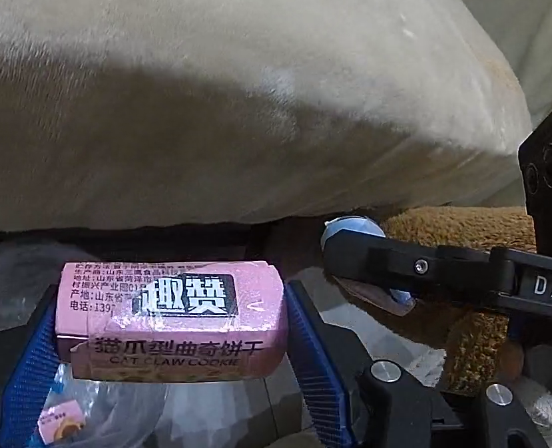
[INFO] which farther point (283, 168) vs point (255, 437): point (255, 437)
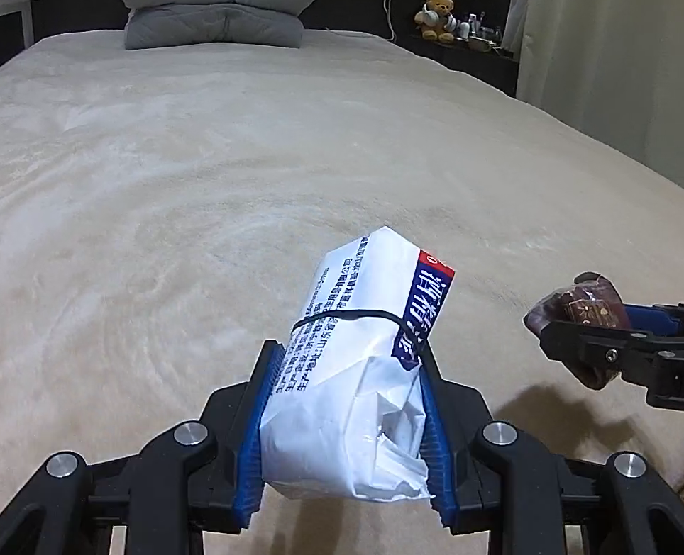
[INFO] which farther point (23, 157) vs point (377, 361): point (23, 157)
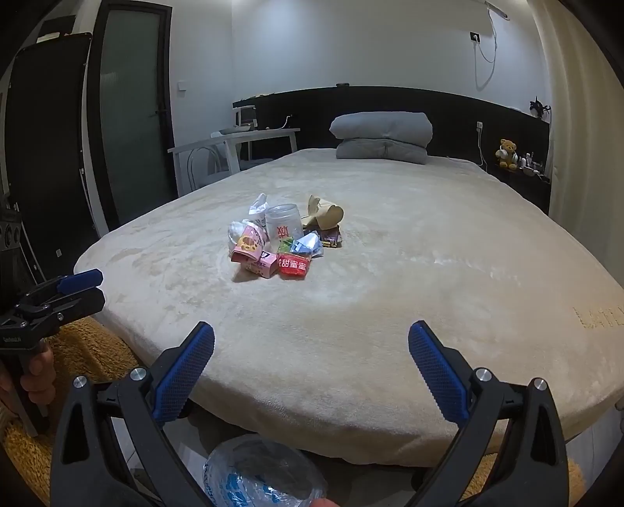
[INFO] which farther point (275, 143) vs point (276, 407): point (275, 143)
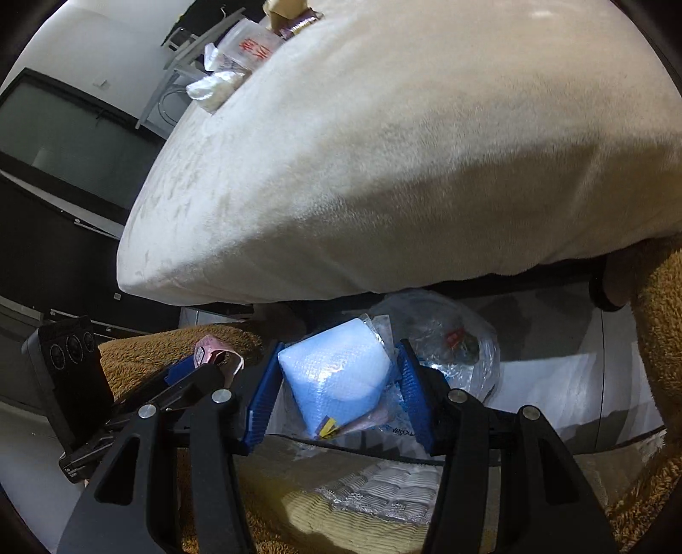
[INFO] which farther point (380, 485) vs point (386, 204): point (380, 485)
